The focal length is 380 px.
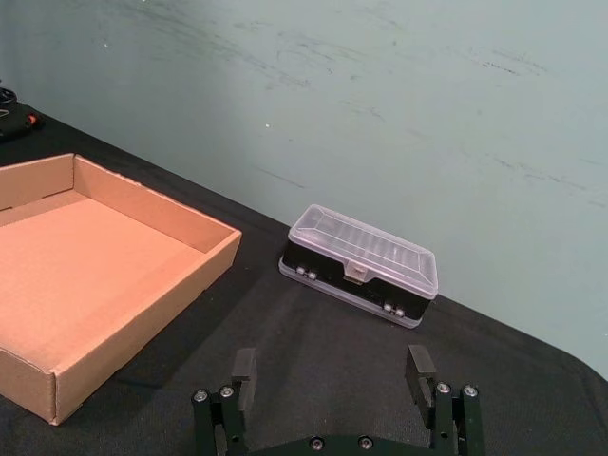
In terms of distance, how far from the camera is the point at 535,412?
0.33m

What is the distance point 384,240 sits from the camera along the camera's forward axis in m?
0.41

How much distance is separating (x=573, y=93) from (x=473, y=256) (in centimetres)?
29.6

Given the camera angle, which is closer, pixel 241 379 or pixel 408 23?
pixel 241 379

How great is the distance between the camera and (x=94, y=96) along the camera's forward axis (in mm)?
846

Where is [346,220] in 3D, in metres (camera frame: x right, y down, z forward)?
(0.049, -0.009, 0.424)

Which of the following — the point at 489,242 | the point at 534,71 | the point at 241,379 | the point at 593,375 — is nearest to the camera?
the point at 241,379

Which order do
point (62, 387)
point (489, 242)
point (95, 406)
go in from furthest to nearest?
point (489, 242), point (95, 406), point (62, 387)

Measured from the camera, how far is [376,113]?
0.65 meters

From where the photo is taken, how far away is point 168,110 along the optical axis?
79.1cm

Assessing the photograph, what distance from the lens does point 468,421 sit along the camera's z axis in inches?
4.87

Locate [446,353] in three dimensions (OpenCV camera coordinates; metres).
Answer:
(0.136, 0.119, 0.355)

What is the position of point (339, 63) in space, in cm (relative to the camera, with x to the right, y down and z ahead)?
(6.3, -28.5, 64.1)

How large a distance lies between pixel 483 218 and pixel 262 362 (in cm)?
51.9

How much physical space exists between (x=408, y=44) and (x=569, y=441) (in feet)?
1.82

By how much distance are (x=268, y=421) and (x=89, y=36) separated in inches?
34.94

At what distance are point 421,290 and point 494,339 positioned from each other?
125 mm

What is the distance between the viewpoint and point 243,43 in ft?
2.25

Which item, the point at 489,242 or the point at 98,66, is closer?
the point at 489,242

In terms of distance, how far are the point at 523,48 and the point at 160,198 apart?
21.72 inches

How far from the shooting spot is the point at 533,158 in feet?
1.94

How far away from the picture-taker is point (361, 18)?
0.61 m

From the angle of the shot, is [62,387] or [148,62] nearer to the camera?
[62,387]
